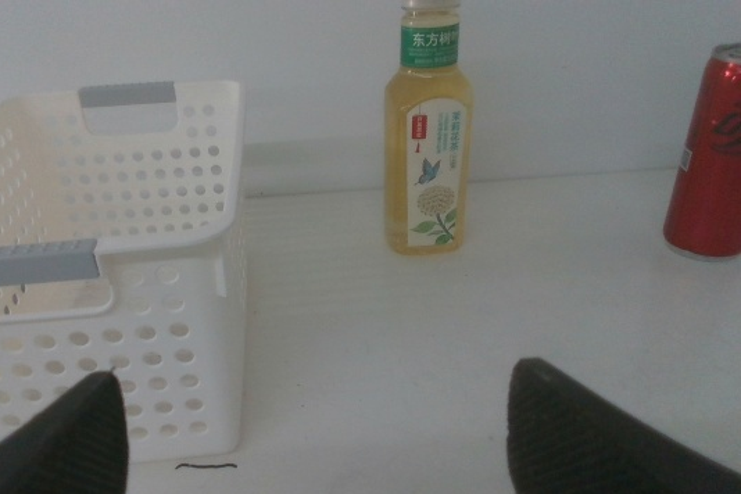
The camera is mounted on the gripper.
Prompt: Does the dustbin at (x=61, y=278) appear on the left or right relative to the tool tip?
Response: Looks like left.

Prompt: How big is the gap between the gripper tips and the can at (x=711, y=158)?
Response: The fingertips are 17.1 inches from the can at (x=711, y=158).

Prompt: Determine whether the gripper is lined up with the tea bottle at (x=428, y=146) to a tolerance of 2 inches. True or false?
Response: False

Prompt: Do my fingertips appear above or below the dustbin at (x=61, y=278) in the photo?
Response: The fingertips appear below the dustbin at (x=61, y=278) in the photo.

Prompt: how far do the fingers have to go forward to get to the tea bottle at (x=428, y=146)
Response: It's 14.2 inches.

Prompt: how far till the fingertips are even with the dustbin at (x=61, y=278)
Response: It's 5.3 inches.

